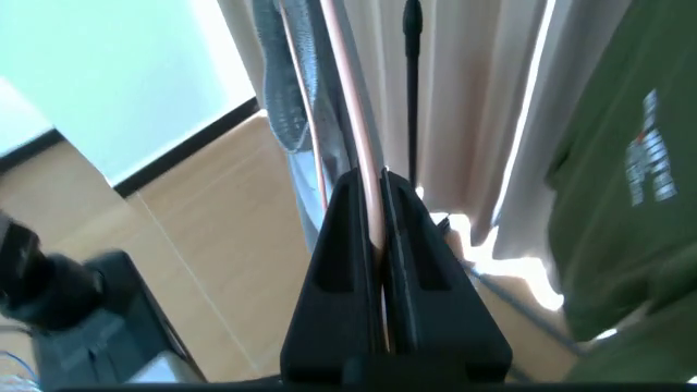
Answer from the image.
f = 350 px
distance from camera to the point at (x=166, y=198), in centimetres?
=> 159.9
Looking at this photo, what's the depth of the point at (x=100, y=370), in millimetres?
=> 402
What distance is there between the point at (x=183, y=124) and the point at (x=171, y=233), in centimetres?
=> 52.2
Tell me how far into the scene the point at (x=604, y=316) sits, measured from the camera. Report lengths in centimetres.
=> 47.2
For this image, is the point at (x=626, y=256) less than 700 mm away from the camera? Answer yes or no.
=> yes
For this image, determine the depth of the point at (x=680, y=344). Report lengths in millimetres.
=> 295
